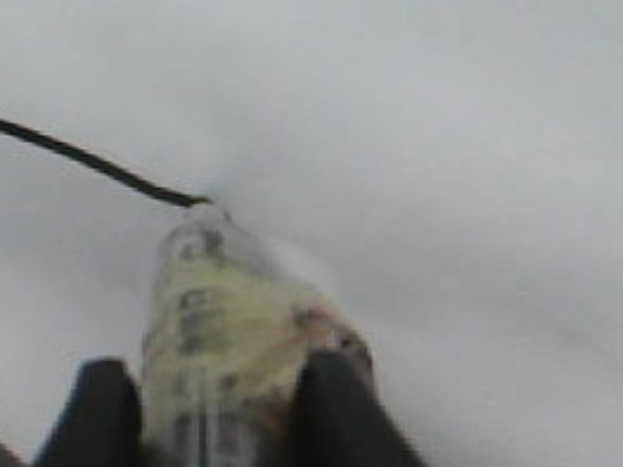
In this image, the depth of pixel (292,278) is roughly 7.6 in.
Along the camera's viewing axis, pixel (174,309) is 5.1 in out.
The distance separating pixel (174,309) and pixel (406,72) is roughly 2.6 in.
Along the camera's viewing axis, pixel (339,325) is 7.2 in out.
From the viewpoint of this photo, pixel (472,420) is 7.5 in away.
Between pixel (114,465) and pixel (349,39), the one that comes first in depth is pixel (114,465).
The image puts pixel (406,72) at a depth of 7.0 in.
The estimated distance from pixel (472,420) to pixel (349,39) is 2.5 in.
